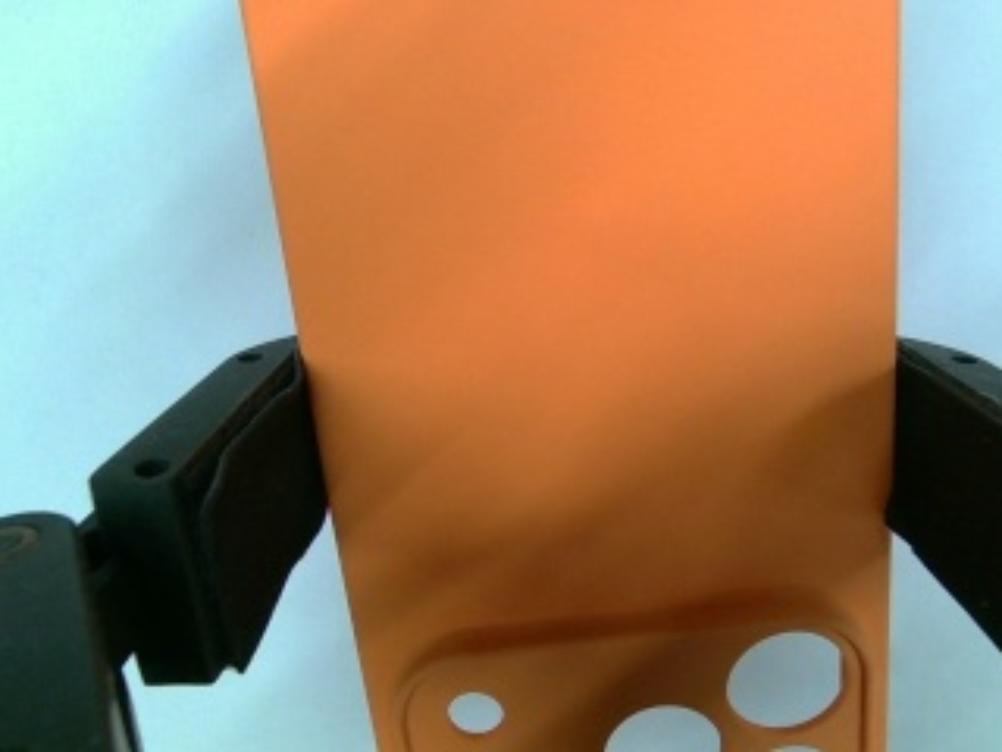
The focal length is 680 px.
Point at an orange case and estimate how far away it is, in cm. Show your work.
Location: (587, 180)
Opposite edges: (311, 376), (890, 376)
Size in pixels = 890 − 311 = 579 px
Physical size ≈ 6.8 cm
Distance = focal length × physical size / size in pixels = 680 × 6.8 / 579 = 8.0 cm
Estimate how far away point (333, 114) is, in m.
0.072
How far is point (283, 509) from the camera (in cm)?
7.5
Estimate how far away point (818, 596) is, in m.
0.087
